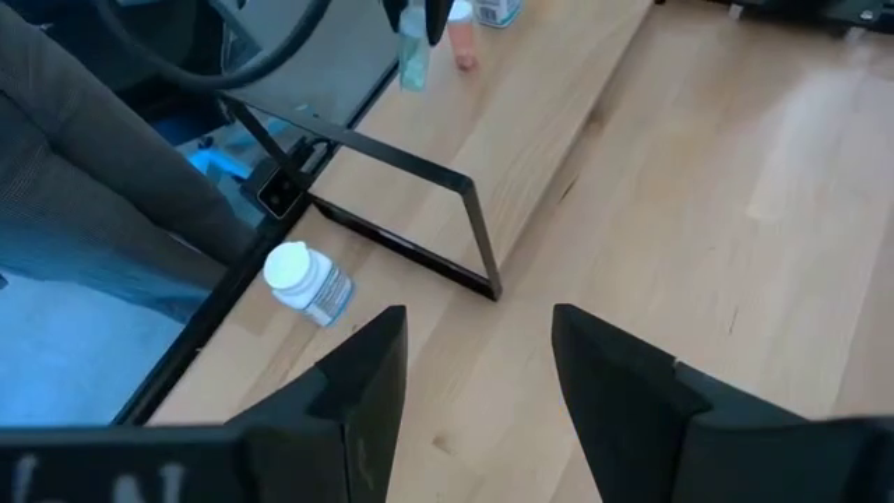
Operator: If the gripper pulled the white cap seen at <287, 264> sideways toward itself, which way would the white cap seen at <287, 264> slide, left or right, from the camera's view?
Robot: right
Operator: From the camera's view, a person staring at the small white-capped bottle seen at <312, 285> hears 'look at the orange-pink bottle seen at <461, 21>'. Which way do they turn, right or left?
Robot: right
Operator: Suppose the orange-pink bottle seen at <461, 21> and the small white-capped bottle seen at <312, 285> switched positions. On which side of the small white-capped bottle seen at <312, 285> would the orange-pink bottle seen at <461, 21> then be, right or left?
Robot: left
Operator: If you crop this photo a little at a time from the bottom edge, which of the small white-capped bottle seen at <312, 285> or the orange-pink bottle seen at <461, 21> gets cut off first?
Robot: the small white-capped bottle
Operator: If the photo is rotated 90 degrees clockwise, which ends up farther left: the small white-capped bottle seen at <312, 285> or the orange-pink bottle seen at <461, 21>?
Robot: the small white-capped bottle
